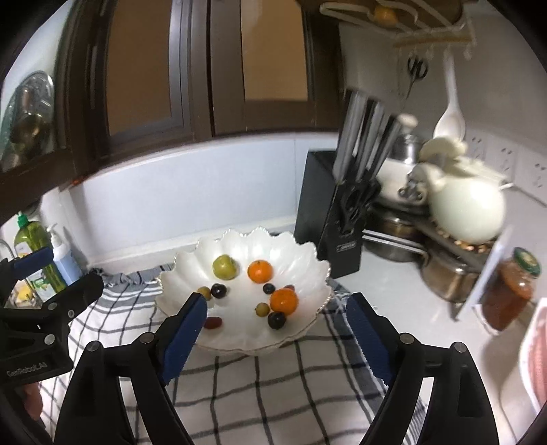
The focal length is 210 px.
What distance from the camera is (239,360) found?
0.851 ft

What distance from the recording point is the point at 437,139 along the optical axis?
0.767ft

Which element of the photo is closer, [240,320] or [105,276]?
[240,320]

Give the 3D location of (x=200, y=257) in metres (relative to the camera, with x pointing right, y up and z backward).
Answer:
(-0.155, -0.044, -0.405)

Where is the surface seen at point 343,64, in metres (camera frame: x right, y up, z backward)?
(0.183, 0.471, -0.416)

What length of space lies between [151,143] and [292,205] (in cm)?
41.2

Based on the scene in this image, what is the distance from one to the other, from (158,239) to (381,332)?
0.494 m

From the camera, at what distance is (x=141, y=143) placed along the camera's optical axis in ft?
1.441

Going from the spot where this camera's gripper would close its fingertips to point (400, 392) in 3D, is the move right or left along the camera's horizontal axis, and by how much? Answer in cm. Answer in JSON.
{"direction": "right", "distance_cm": 3.9}

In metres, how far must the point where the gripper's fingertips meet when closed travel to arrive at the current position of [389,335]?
0.073

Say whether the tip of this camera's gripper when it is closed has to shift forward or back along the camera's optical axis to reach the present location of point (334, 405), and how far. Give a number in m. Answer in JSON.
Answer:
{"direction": "forward", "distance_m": 0.062}

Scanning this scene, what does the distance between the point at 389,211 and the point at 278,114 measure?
1.131 feet

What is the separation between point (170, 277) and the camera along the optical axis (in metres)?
0.337

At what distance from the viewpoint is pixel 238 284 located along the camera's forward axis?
39.0 centimetres

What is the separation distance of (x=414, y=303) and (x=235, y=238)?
388 mm

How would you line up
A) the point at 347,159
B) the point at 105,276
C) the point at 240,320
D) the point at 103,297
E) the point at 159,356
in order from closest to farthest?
the point at 159,356 → the point at 347,159 → the point at 240,320 → the point at 103,297 → the point at 105,276

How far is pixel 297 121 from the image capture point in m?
0.482

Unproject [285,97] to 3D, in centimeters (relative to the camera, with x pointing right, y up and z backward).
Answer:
(2.2, 35.3, -45.8)

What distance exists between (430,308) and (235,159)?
495 millimetres

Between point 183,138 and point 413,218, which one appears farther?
point 183,138

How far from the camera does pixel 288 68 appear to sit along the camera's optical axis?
1.382 ft

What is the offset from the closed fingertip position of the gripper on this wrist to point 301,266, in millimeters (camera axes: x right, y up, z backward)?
(43, -19, -253)

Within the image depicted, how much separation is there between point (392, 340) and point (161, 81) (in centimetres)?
65.7

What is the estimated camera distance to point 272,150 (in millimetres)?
435

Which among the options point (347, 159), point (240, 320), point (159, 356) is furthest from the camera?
point (240, 320)

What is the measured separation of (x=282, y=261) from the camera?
16.26 inches

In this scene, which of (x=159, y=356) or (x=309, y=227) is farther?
(x=309, y=227)
